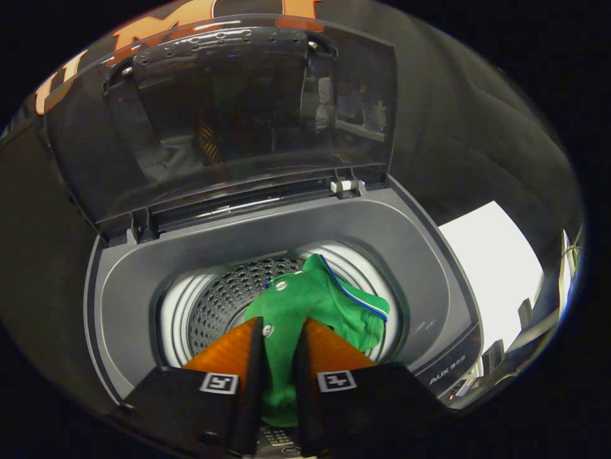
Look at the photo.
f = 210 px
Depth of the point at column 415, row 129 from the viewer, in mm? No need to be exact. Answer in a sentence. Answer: Measured from the camera, the point at column 415, row 129 is 735 mm away.
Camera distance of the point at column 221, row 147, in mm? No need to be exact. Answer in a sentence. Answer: Relative to the camera, the point at column 221, row 147 sits at a depth of 212 mm.
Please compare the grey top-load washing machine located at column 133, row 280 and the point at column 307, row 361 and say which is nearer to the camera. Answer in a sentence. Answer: Checking the grey top-load washing machine located at column 133, row 280 against the point at column 307, row 361, the one with less depth is the point at column 307, row 361.
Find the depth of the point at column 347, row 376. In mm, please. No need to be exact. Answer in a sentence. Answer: Relative to the camera, the point at column 347, row 376 sits at a depth of 62 mm.
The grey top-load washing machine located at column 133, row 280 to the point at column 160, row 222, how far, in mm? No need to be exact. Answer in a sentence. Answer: Measured point to point, the grey top-load washing machine located at column 133, row 280 and the point at column 160, row 222 are 94 mm apart.
